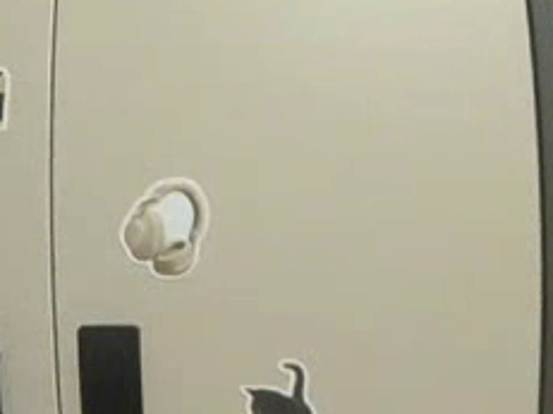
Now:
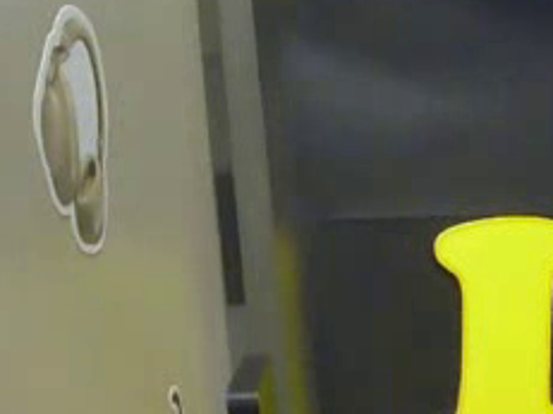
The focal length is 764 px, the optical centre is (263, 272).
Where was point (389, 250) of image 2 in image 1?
hidden
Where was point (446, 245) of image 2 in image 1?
hidden
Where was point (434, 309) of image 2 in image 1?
hidden
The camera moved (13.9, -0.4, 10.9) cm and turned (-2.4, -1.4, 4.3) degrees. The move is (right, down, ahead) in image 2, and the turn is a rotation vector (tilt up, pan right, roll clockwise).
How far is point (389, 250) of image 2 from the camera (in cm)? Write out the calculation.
In image 1: hidden, so can't triangulate
Depth by eye ≈ 78.7 cm
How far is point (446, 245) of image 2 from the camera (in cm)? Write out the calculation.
In image 1: hidden, so can't triangulate
Depth by eye ≈ 78.6 cm
